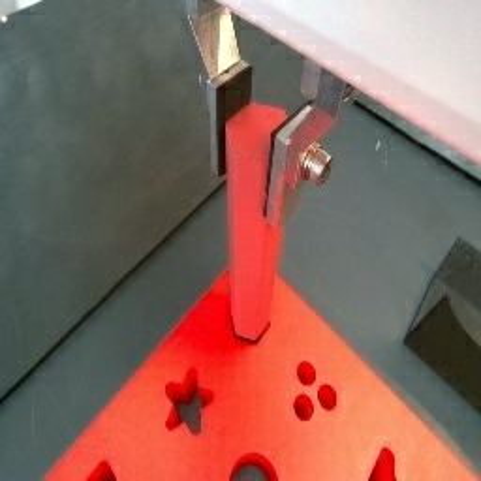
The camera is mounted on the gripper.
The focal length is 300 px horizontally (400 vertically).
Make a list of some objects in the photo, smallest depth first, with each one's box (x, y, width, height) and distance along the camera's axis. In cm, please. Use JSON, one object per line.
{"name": "red board with holes", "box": [47, 274, 430, 207], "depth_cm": 23.1}
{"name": "black block", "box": [404, 239, 77, 174], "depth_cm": 25.3}

